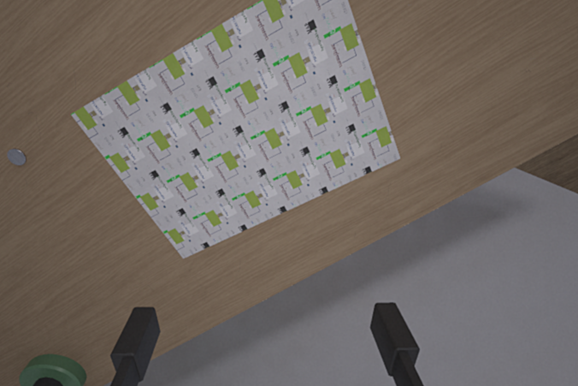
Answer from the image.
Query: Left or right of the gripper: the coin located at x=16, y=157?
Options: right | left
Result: left
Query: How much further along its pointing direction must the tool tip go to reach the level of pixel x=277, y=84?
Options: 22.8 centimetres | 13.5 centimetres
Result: 22.8 centimetres
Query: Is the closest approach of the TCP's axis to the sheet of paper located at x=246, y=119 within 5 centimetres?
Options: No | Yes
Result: Yes
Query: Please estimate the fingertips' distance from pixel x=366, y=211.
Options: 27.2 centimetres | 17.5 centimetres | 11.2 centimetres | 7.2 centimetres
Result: 27.2 centimetres
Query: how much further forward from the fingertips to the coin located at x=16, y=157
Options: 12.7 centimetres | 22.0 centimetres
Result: 22.0 centimetres
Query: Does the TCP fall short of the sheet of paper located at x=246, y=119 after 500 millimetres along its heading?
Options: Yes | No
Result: No
